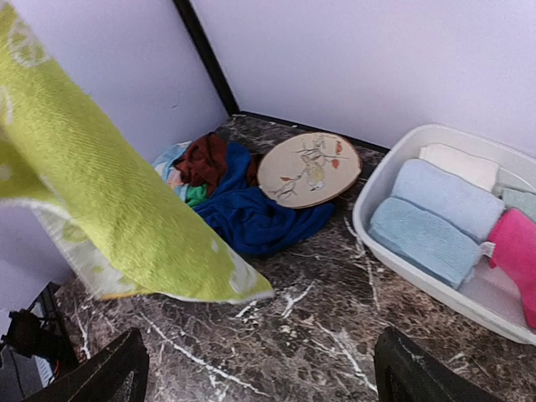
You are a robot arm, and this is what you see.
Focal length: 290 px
Prompt: Along the approach axis only, how far from the fingertips to the white basin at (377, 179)?
A: 61.2 cm
B: 31.0 cm
C: 15.7 cm
D: 8.0 cm
Response: B: 31.0 cm

Prompt: Does the end effector need a leftward or rightward shift to align with the white basin?
A: left
B: right
Response: B: right

